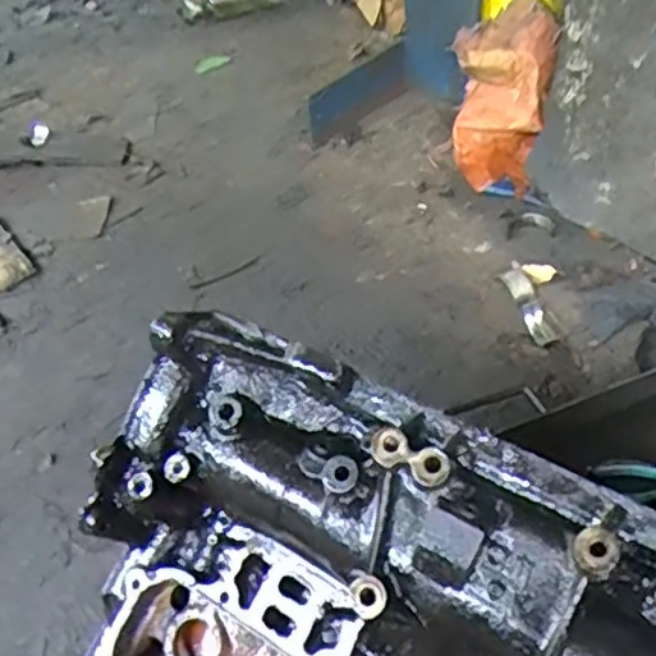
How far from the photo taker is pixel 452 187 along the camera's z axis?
1.338 m

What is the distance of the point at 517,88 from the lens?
1.321 metres

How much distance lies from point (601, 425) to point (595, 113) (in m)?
0.504

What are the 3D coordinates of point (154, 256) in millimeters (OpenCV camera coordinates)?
(-294, -121, 1302)

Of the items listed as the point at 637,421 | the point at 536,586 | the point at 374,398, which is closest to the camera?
the point at 536,586

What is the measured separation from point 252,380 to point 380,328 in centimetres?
56.8

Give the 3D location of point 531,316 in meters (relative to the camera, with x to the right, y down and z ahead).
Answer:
(0.289, -0.016, 1.104)

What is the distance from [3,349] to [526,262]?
0.812 metres

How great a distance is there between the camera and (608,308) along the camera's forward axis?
1078 mm

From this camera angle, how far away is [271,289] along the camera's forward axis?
3.913 feet

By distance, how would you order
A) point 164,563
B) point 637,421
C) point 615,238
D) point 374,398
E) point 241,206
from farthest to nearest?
point 241,206
point 615,238
point 637,421
point 164,563
point 374,398

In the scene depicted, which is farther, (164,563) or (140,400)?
(164,563)

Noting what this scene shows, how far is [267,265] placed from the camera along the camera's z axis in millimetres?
1256

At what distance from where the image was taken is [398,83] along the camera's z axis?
4.857 ft

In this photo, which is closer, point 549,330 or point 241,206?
point 549,330

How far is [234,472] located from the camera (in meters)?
0.530

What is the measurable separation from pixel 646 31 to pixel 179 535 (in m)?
0.897

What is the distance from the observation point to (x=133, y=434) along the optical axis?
549 mm

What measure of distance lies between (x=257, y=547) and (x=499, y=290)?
0.697m

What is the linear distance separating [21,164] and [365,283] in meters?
0.761

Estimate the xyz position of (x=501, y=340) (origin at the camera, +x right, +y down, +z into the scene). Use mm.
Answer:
(243, 18, 1083)

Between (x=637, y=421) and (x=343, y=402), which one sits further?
(x=637, y=421)

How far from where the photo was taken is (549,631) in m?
0.426
